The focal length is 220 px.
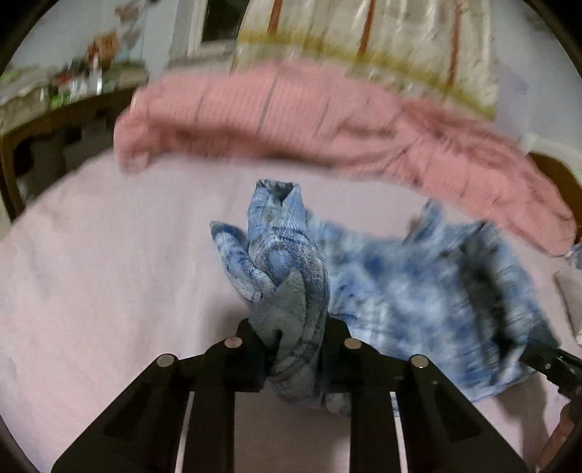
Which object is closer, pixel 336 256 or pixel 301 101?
pixel 336 256

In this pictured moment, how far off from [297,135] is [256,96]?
0.10m

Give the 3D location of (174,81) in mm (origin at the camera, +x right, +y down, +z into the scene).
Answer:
(-239, -334, 327)

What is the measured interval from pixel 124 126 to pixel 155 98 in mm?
82

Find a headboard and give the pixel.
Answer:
(553,160)

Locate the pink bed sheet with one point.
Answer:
(108, 273)

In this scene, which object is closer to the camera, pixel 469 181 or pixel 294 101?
pixel 294 101

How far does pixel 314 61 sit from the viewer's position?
0.73 m

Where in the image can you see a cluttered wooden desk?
(54, 108)

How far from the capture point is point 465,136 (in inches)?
19.86

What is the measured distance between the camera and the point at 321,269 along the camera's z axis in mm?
111

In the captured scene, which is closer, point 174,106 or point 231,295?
point 231,295

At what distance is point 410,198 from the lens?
39.8 centimetres

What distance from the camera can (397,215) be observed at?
0.33 metres

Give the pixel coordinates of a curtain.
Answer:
(363,32)

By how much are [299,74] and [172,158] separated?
0.39m

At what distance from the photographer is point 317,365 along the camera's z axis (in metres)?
0.08

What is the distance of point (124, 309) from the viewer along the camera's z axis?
0.469 ft

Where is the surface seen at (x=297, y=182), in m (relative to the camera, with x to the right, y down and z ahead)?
(0.013, -0.103, 0.370)

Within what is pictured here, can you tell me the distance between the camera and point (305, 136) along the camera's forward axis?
375 millimetres

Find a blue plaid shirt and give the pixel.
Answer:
[418, 302]

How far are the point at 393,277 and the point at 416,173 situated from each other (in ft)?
1.25
